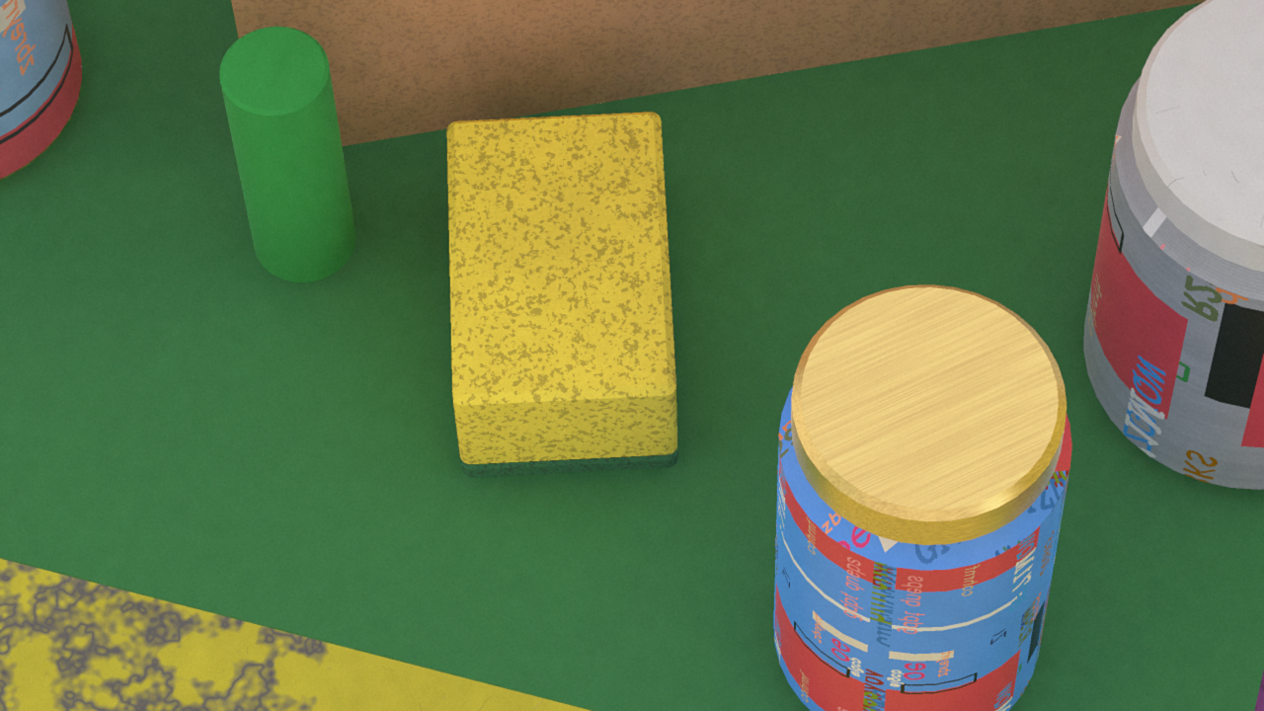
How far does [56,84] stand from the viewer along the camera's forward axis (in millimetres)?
984

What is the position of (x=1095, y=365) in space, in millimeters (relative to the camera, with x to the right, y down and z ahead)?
(120, 3, 940)

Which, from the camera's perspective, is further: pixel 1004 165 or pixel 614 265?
pixel 1004 165

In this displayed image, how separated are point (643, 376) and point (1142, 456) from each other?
0.442 ft

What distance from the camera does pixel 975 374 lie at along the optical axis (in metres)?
0.82

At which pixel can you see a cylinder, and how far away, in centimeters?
(288, 152), 92.3 centimeters

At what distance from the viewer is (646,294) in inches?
36.43

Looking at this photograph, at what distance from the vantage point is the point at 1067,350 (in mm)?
961

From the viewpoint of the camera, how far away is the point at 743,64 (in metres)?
1.00

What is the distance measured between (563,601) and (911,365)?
14.7cm

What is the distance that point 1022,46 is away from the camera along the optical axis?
1012 mm

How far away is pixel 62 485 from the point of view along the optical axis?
947 mm

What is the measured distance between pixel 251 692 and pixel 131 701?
6.4 centimetres

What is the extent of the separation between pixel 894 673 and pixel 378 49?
8.98 inches

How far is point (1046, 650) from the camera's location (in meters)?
0.92

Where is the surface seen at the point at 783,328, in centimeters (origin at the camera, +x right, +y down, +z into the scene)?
(4.0, -0.7, 96.6)

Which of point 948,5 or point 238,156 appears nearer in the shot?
point 238,156

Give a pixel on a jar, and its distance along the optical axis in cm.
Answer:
[918, 505], 80.0 cm

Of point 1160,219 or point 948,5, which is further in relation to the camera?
point 948,5
